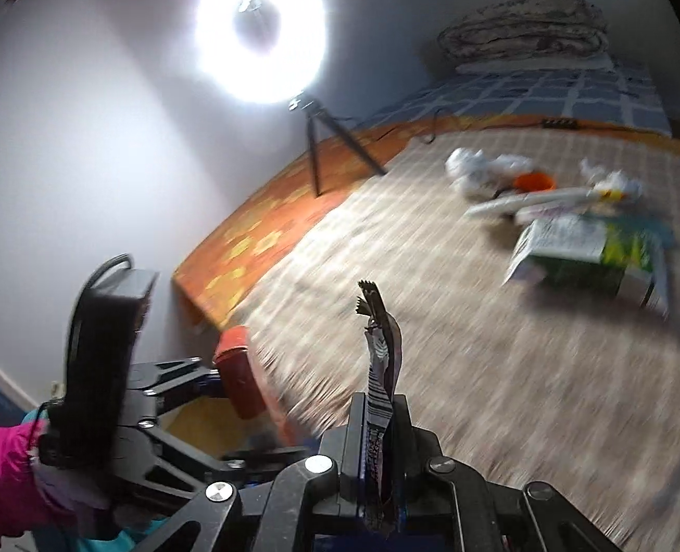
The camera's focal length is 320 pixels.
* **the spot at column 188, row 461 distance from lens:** 5.1 inches.
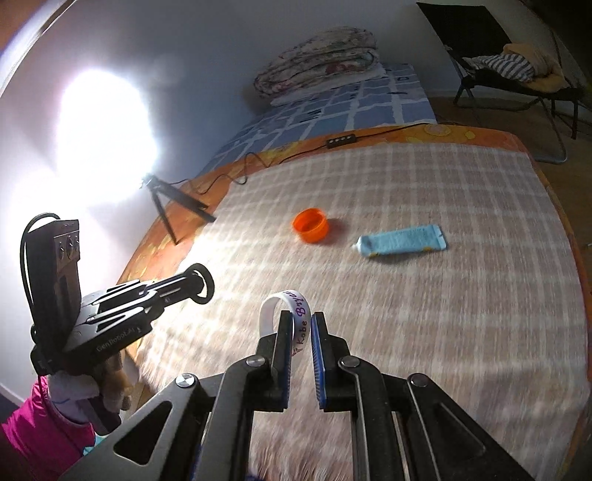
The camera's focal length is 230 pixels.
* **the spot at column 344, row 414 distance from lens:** 6.6 inches.
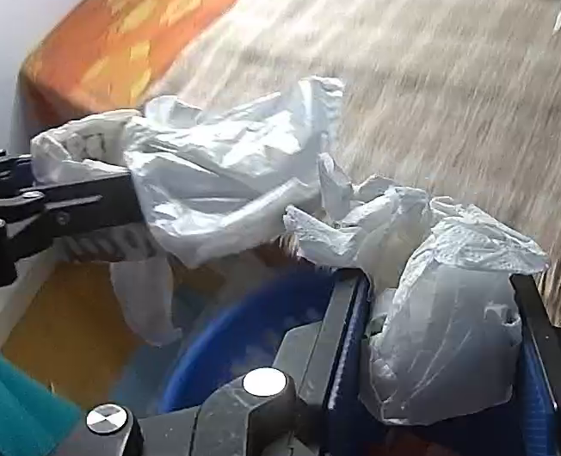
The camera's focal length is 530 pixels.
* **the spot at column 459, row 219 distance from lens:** 4.8 inches.
